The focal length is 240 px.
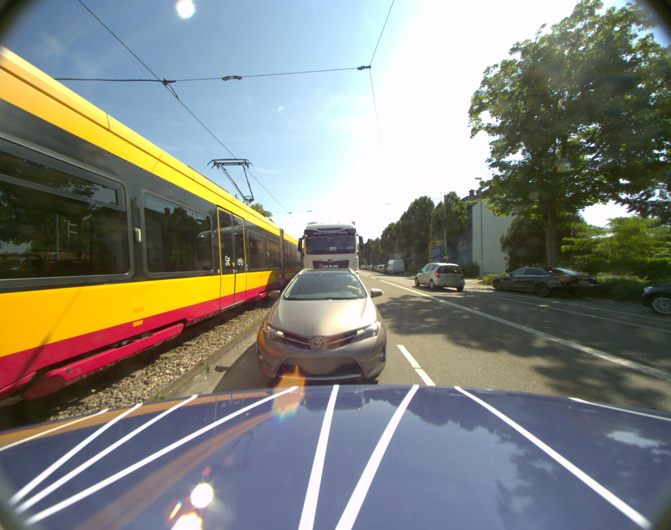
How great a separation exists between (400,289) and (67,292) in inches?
548

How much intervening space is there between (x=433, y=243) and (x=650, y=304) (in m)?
38.1

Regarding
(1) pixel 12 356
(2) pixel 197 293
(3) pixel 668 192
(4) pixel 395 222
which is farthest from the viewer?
(4) pixel 395 222

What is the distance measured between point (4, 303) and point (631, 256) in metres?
24.7

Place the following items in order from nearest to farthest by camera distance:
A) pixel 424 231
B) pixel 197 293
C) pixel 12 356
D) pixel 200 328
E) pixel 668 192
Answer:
pixel 12 356, pixel 197 293, pixel 200 328, pixel 668 192, pixel 424 231

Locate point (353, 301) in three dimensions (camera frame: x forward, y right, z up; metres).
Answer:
(4.83, 0.33, -0.70)

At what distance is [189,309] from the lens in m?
4.36

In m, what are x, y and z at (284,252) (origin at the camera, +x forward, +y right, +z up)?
(12.06, -2.67, 0.79)

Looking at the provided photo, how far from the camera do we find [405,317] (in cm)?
712

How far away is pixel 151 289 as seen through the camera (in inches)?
137

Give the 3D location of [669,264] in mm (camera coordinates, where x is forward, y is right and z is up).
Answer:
(11613, 16389, 174)

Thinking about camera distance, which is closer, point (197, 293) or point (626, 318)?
point (197, 293)

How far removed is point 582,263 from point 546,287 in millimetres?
8211

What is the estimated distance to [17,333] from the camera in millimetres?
2012

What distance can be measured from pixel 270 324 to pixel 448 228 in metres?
31.5

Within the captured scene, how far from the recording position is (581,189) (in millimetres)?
11769

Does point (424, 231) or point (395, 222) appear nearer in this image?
point (424, 231)

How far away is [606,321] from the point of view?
677cm

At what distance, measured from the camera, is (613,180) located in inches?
508

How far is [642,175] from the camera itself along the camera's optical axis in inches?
449

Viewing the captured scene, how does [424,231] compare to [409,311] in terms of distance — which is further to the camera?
[424,231]

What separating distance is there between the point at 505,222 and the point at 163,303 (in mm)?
37327

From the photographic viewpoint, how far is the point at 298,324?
3084 mm
